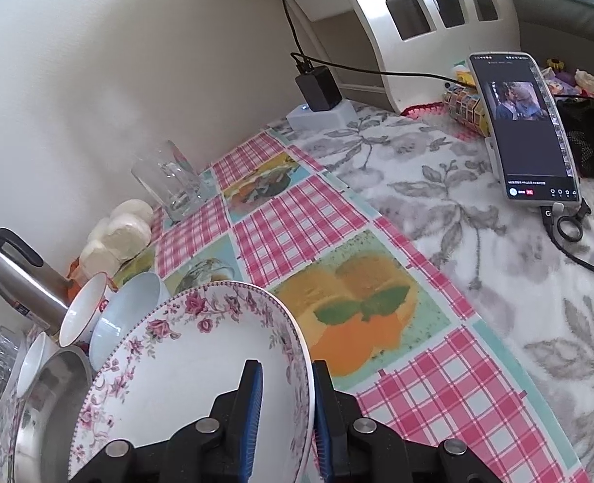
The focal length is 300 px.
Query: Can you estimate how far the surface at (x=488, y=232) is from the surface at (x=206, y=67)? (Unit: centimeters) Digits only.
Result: 58.7
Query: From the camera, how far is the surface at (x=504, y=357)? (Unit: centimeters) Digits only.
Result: 13.3
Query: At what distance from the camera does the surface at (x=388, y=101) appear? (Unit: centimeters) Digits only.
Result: 44.0
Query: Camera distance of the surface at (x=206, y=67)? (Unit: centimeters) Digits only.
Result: 52.9
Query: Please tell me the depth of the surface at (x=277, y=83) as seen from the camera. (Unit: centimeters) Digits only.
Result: 59.5
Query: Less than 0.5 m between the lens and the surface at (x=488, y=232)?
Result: Yep.
